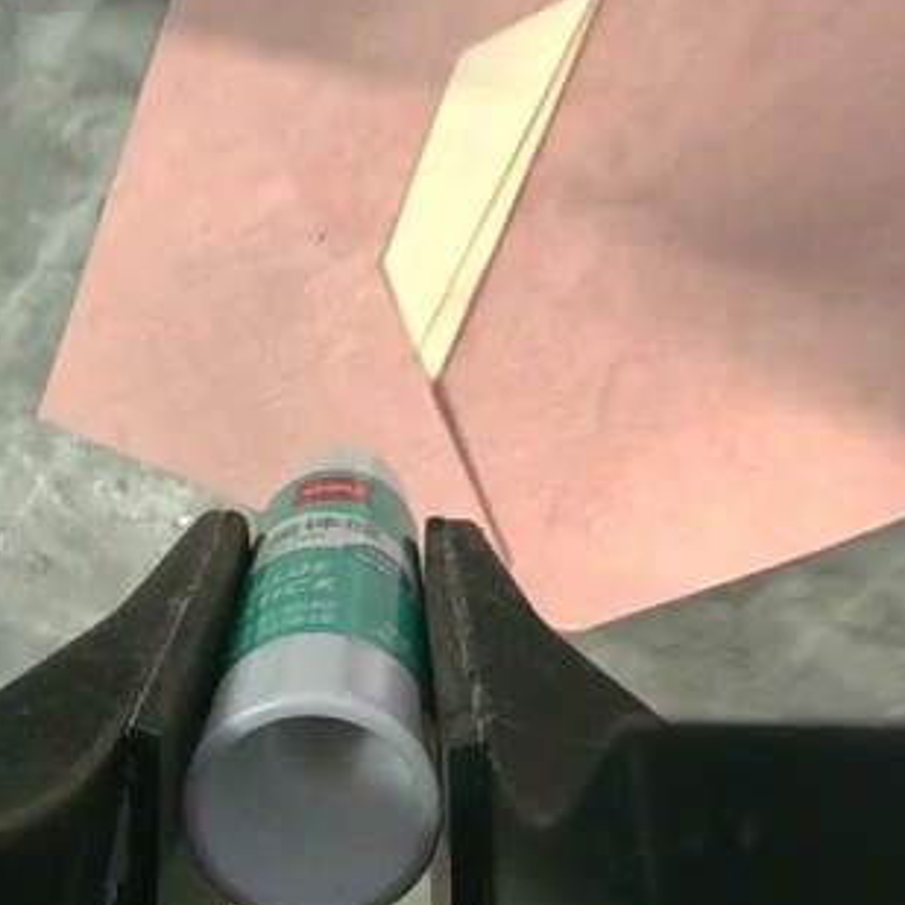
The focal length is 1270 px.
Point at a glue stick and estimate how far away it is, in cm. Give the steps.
Location: (308, 780)
Endpoints: (221, 689), (423, 689)
Span in pixels = 423 - 221 = 202 px
True span: about 1.6 cm
Depth = focal length * true span / span in pixels = 1270 * 1.6 / 202 = 10.1 cm
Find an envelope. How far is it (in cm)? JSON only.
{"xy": [760, 358], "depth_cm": 24.4}
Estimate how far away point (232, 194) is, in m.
0.266
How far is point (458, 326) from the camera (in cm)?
26.2
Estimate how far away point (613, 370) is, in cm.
25.7
